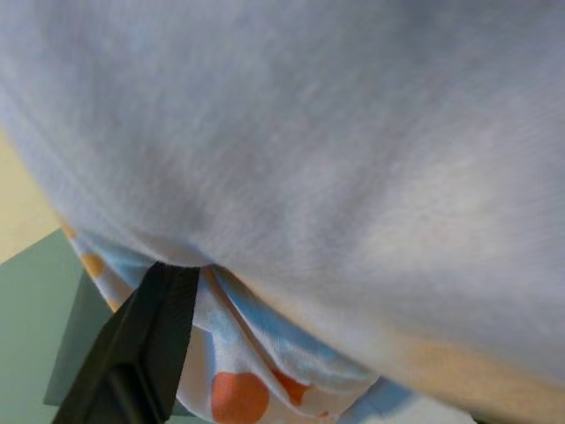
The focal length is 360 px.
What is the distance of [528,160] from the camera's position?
74 mm

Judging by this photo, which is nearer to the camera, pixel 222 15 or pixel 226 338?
pixel 222 15

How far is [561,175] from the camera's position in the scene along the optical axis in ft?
0.235

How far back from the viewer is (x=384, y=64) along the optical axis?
72 millimetres

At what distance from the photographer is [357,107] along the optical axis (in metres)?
0.074

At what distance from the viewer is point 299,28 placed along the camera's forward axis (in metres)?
0.070

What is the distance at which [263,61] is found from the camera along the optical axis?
0.239 feet

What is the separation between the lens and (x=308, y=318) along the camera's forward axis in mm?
93

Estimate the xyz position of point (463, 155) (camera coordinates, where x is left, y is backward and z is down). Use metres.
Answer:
(-0.038, -0.076, -0.011)

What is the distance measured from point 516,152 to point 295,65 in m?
0.050

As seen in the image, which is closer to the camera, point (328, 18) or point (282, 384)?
point (328, 18)

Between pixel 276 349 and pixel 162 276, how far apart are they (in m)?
0.044

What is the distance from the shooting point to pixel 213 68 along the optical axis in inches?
2.91

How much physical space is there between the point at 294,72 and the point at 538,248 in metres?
0.066

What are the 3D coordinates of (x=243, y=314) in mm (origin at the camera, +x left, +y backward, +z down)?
(13, -111, 33)

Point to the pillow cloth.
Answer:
(353,177)
